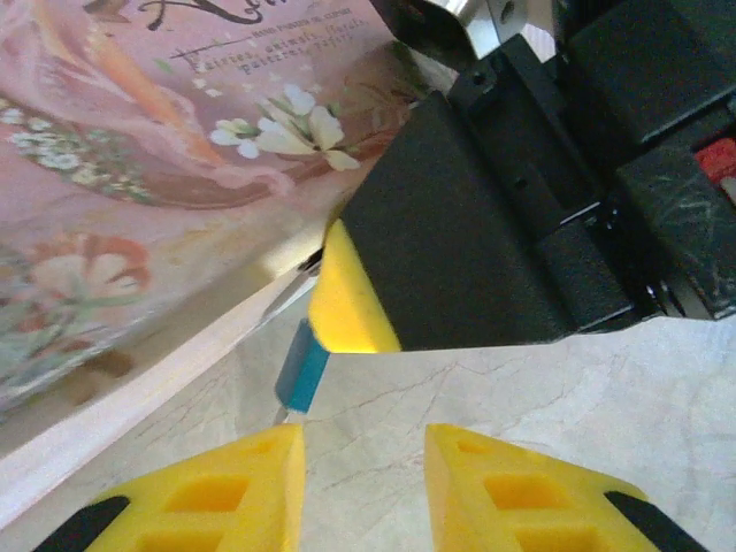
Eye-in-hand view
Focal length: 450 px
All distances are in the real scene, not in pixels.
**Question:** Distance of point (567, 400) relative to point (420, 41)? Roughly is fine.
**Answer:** about 181 mm

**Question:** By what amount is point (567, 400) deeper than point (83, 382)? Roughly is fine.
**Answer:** about 149 mm

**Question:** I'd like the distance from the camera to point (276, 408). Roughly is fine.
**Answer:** about 165 mm

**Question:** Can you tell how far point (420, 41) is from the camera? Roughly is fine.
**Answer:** about 136 mm

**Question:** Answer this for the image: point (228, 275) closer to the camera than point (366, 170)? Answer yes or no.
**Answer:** yes

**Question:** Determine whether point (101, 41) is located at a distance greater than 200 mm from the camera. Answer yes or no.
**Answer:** no

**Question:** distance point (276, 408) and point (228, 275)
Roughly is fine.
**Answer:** about 89 mm

